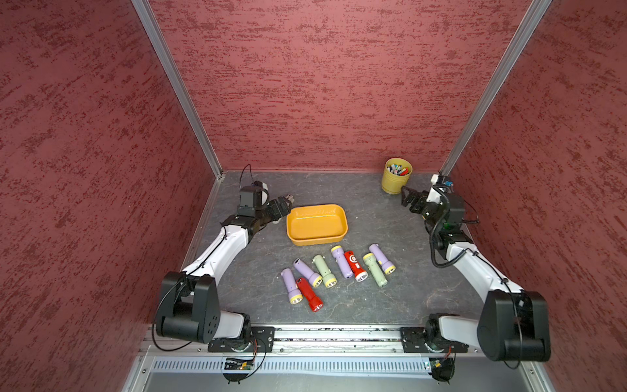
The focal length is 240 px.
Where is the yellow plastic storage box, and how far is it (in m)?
(314, 224), 1.034 m
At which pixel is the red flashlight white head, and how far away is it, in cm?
(360, 275), 84.7 cm
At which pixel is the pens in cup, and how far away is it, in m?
(398, 169), 1.100 m
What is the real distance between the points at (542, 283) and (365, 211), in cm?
62.7
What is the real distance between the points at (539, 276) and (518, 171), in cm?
34.2
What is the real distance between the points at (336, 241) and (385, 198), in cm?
34.8
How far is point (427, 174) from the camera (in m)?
1.231
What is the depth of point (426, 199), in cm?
75.1
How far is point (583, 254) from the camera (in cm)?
60.5
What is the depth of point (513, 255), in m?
0.825
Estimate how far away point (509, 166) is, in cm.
84.8
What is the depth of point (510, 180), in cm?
84.2
